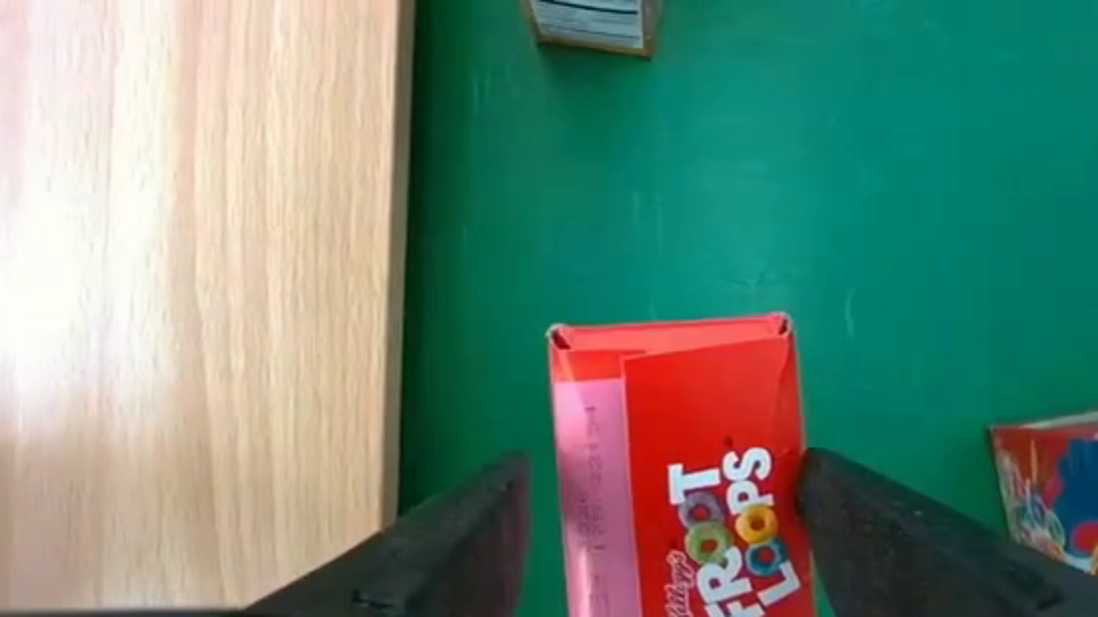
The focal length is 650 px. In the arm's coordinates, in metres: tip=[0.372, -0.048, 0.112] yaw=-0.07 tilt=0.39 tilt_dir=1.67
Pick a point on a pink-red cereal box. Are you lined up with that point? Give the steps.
Pink-red cereal box: pixel (679, 522)
Going straight down, the gripper lands at: (670, 478)
Gap right in the image ≈ 0.001 m
Gap up in the image ≈ -0.005 m
Image right, in the arm's axes = (cos(yaw), sin(yaw)) = (cos(-0.07), sin(-0.07)) = (0.998, -0.070)
Image up, in the arm's axes = (-sin(yaw), cos(yaw)) = (0.070, 0.998)
Move = gap right × image right + gap up × image up = 0.001 × (0.998, -0.070) + (-0.005) × (0.070, 0.998) = (0.001, -0.005) m
Goal = tip + move = (0.372, -0.048) + (0.001, -0.005) = (0.373, -0.053) m
Distance to move = √(0.001² + (-0.005)²) = 0.005 m
Lined up (within 0.02 m)? 0.005 < 0.02, so yes
